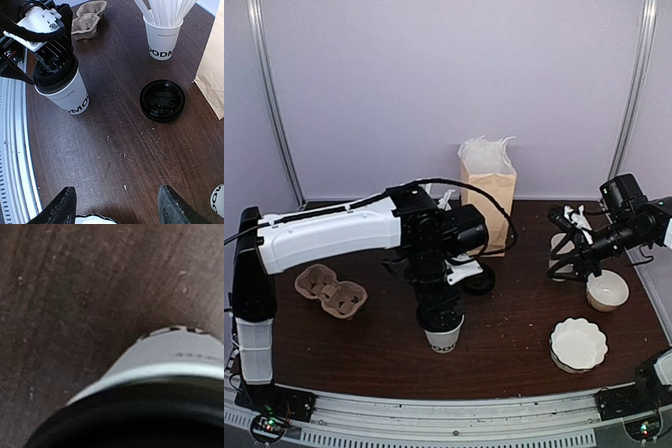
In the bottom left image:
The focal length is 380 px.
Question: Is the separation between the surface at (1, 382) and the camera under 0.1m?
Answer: No

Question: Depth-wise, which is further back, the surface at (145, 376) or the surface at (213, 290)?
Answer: It's the surface at (213, 290).

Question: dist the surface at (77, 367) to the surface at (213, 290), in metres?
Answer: Roughly 0.085m.

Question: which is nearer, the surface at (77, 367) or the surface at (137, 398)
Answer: Pretty sure it's the surface at (137, 398).

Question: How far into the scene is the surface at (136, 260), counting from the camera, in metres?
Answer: 0.192m from the camera.

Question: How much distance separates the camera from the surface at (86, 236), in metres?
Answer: 0.193m from the camera.

